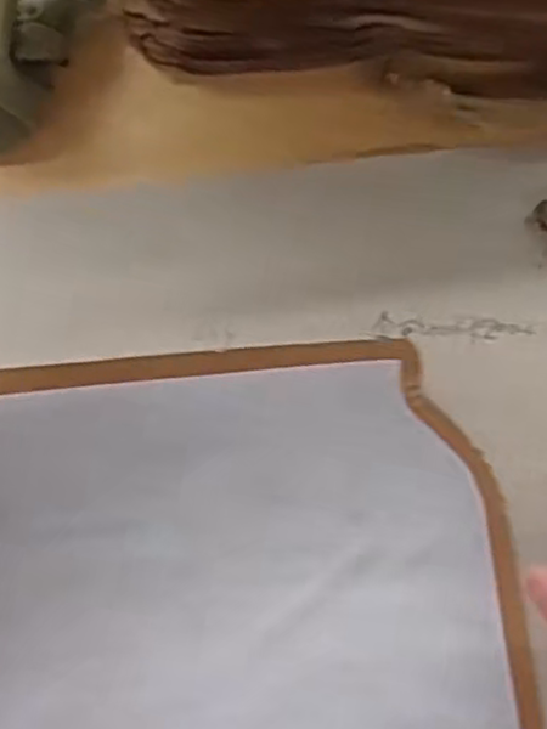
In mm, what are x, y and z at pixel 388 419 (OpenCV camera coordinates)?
(45, 22, 354)

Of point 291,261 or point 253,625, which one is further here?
point 291,261

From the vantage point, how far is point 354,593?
1.115 feet

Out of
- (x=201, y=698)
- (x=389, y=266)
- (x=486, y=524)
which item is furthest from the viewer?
(x=389, y=266)

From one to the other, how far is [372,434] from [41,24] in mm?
214

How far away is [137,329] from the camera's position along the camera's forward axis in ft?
1.26

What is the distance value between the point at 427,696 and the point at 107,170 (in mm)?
263

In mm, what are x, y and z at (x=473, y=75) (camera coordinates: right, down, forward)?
(89, -128, 422)

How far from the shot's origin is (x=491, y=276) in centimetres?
39.6

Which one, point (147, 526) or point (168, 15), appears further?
point (168, 15)

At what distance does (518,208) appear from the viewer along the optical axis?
403 millimetres

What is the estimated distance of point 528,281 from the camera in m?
0.40

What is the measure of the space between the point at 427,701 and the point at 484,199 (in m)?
0.21

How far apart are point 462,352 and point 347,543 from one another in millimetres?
100

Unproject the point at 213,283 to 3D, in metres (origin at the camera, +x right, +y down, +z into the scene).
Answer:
(-0.027, -0.034, 0.394)

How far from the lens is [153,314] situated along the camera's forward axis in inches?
15.30

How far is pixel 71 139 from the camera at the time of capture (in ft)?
1.34

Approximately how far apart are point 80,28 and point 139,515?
0.702ft

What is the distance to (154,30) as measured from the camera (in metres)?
0.41

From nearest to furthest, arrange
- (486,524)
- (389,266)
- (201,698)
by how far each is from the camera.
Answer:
1. (201,698)
2. (486,524)
3. (389,266)

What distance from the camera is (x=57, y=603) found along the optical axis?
12.72 inches

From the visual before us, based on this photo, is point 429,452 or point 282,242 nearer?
point 429,452

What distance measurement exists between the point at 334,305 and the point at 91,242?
11.1 cm
